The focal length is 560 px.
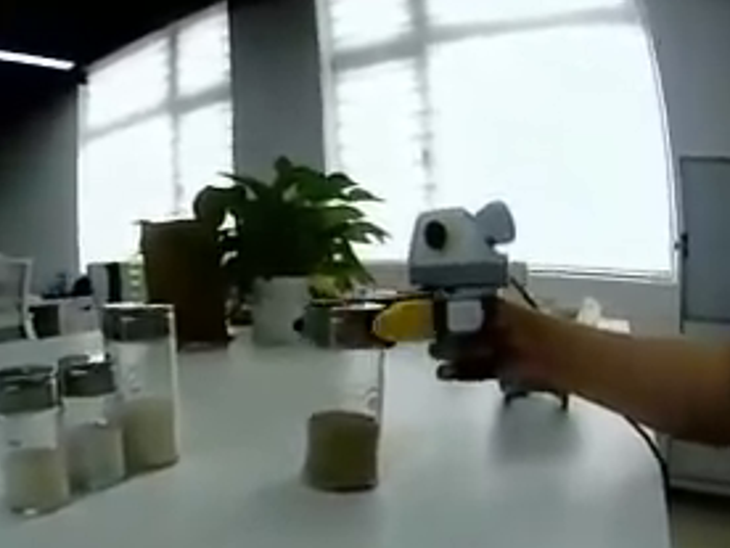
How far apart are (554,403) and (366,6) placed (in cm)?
275.3

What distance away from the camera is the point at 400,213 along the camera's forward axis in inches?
111.21

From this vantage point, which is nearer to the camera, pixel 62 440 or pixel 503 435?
pixel 62 440

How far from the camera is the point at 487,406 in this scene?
0.622m

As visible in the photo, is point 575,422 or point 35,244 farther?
point 35,244

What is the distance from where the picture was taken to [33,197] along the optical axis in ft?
14.511

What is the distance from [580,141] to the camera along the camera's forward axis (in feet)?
7.758

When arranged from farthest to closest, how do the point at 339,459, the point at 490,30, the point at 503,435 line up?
the point at 490,30 → the point at 503,435 → the point at 339,459

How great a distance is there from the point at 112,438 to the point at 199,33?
12.277 ft

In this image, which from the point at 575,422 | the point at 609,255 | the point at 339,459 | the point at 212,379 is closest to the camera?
the point at 339,459

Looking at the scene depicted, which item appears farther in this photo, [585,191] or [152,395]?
[585,191]

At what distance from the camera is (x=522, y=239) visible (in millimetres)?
2525

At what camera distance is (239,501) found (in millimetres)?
331

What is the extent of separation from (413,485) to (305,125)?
2.847 metres

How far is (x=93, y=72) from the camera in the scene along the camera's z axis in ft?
13.391

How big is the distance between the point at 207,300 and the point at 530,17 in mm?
2205

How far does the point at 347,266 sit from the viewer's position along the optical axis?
1.130 meters

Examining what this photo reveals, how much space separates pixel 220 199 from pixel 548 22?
6.810 feet

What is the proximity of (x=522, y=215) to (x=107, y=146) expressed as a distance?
317.5 cm

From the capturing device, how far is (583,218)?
238.1cm

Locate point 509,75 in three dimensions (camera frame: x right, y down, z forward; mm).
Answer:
(740, -952, 2511)

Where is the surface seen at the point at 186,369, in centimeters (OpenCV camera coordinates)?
(-27.1, 14.4, 80.4)

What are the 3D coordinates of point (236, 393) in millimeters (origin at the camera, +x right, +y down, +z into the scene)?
(-153, 143, 642)
